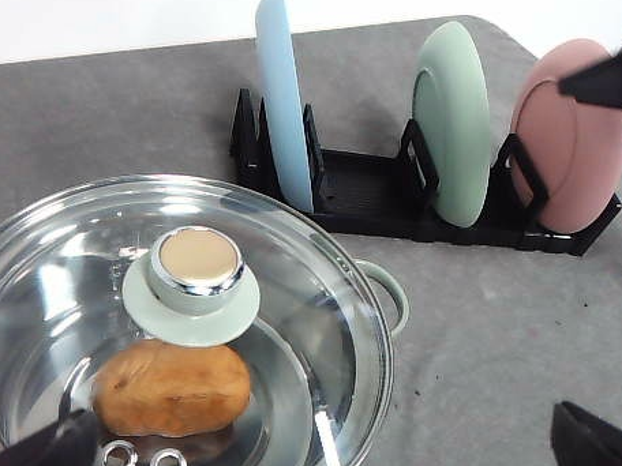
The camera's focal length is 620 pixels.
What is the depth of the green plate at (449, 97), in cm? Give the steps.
Actual span ≈ 19.3 cm
Edge pixels: (439, 27), (465, 226)
Apparent span = √((465 − 439)² + (226 − 27)²) = 201 px
Distance from the camera = focal length × actual span / apparent span = 620 × 19.3 / 201 = 59.5 cm
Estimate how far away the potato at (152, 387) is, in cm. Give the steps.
Actual span ≈ 9.0 cm
Edge pixels: (96, 386), (249, 390)
Apparent span = √((249 − 96)² + (390 − 386)²) = 153 px
Distance from the camera = focal length × actual span / apparent span = 620 × 9.0 / 153 = 36.5 cm
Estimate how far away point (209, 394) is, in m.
0.37
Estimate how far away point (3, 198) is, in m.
0.55
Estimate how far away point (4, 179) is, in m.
0.57
